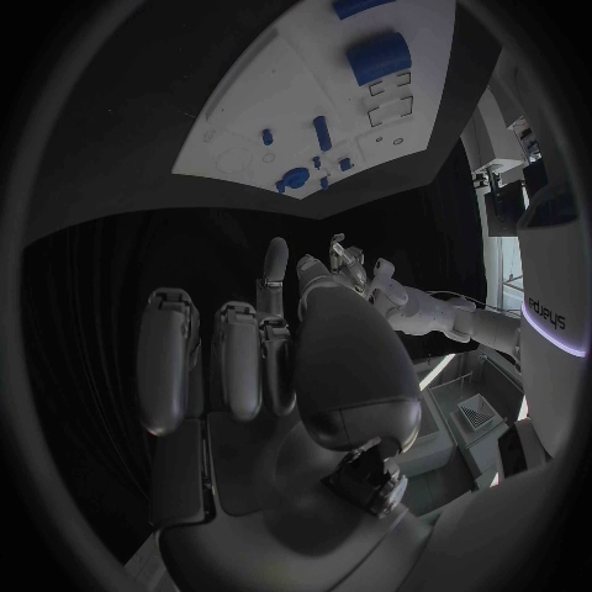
Operator: Find the depth of the surface at column 322, row 111. Report lengths in m. Leave out the unit.
Robot: 0.161
Operator: What depth does the camera see the surface at column 183, row 248 at, in m? Leave out the unit.
Robot: 0.340
Operator: Is the distance from the camera to the surface at column 206, row 246 greater than the distance to the surface at column 225, row 175?
Robot: yes
Operator: Compute the depth of the surface at column 327, row 202 in camera coordinates. Report lengths in m. Leave out the unit.
Robot: 0.617
Operator: Check: the surface at column 188, row 191 nearer than 0.5 m to camera?
Robot: yes
Operator: Quick check: how far is the surface at column 188, row 191 from the surface at column 327, row 202, in m? Leave out the unit.
Robot: 0.512
